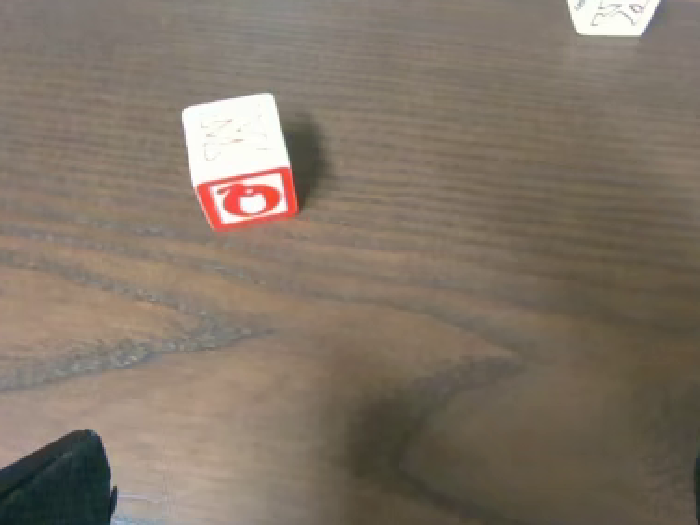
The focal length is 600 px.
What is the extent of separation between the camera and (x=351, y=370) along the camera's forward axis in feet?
0.611

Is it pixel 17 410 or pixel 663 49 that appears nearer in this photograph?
pixel 17 410

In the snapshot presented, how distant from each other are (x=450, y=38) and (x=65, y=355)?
0.613 feet

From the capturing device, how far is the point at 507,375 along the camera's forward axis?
0.184m

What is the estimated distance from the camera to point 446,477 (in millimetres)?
171

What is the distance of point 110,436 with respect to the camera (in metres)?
0.179

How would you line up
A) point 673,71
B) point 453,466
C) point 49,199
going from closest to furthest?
point 453,466, point 49,199, point 673,71

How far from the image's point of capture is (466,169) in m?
0.218

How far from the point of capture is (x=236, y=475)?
174 millimetres

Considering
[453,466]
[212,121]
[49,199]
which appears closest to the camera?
[453,466]

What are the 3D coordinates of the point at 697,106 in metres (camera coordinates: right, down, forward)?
(0.140, -0.063, 0.230)

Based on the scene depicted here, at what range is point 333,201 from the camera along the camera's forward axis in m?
0.214

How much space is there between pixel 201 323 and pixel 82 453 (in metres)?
0.100

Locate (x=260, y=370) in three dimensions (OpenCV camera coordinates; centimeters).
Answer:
(-2.7, 3.3, 18.7)

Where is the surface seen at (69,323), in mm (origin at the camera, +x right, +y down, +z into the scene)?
(-87, 19, 195)

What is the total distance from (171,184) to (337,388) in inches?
3.72

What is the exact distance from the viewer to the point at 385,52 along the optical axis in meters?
0.245

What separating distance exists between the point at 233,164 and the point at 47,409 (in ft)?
0.297

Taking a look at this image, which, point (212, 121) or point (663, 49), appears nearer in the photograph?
point (212, 121)

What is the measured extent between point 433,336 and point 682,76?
15.7cm

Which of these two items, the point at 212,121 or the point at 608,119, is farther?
the point at 608,119

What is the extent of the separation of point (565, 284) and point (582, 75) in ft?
0.316

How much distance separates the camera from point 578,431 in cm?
17.6
